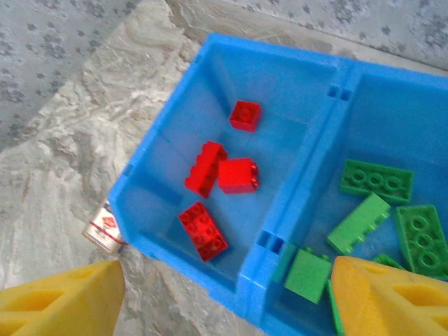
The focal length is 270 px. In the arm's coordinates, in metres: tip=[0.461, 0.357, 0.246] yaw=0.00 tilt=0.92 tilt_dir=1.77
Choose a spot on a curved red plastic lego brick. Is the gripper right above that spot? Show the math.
Curved red plastic lego brick: at (246, 113)
Where the gripper would land: (269, 285)
Offset right in the picture ≈ -0.020 m
Offset up in the picture ≈ 0.207 m
Picture right, in the arm's axes = (cos(yaw), sin(yaw)) = (cos(0.00), sin(0.00)) = (1.000, 0.000)
Picture up, in the arm's axes = (-sin(yaw), cos(yaw)) = (0.000, 1.000)
Move = offset right · picture right + offset up · picture up = -0.020 · (1.000, 0.000) + 0.207 · (0.000, 1.000) = (-0.020, 0.207) m
Target = tip + move = (0.461, 0.357) + (-0.020, 0.207) = (0.441, 0.564) m
Distance to move = √((-0.020)² + 0.207²) = 0.208 m
Lined up (within 0.02 m)? 0.208 ≥ 0.02, so no
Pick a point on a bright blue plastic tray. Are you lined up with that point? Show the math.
Bright blue plastic tray: at (333, 108)
Where the gripper would land: (269, 285)
Offset right in the picture ≈ 0.066 m
Offset up in the picture ≈ 0.131 m
Picture right, in the arm's axes = (cos(yaw), sin(yaw)) = (cos(0.00), sin(0.00)) = (1.000, 0.000)
Picture up, in the arm's axes = (-sin(yaw), cos(yaw)) = (0.000, 1.000)
Move = offset right · picture right + offset up · picture up = 0.066 · (1.000, 0.000) + 0.131 · (0.000, 1.000) = (0.066, 0.131) m
Target = tip + move = (0.461, 0.357) + (0.066, 0.131) = (0.527, 0.488) m
Distance to move = √(0.066² + 0.131²) = 0.147 m
Lined up (within 0.02 m)? 0.147 ≥ 0.02, so no
